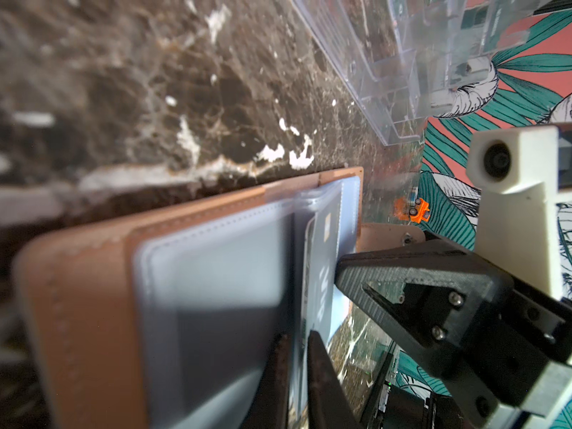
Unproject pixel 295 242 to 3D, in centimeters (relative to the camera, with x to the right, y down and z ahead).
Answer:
(0.4, 1.1, 9.9)

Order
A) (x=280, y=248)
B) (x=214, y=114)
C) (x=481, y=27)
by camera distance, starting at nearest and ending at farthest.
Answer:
(x=214, y=114), (x=280, y=248), (x=481, y=27)

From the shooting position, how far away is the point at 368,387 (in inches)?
12.94

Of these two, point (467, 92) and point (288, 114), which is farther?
point (467, 92)

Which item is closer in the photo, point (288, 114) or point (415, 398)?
point (288, 114)

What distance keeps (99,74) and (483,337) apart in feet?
0.613

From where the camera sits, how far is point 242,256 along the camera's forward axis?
0.074 m

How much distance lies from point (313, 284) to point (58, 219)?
8.3 cm

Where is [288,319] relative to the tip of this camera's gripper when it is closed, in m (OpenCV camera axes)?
(-0.003, -0.007, 0.006)

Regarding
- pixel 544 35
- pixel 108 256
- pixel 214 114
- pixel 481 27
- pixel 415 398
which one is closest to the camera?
pixel 108 256

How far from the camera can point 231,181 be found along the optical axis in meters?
0.076

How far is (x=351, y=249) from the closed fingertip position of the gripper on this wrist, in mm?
76

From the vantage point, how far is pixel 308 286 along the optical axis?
100mm

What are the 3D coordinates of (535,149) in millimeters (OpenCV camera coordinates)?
(120, -29, 110)

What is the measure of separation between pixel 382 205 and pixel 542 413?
0.182 meters

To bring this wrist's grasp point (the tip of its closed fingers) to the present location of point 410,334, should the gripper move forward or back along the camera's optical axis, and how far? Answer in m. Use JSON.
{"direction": "forward", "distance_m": 0.041}

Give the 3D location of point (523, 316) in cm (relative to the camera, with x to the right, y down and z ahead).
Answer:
(12.1, 4.9, 11.8)

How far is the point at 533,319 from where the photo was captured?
11.4cm

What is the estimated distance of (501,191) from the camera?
0.123 metres

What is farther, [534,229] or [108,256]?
[534,229]

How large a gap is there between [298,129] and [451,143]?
66.7 centimetres

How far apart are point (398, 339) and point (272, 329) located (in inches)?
3.51

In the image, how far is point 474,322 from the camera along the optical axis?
0.414 ft

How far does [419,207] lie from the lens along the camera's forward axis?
18.47 inches

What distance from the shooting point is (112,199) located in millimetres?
50

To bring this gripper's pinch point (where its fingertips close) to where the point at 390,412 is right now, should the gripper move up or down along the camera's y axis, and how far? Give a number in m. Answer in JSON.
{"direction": "down", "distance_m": 0.227}
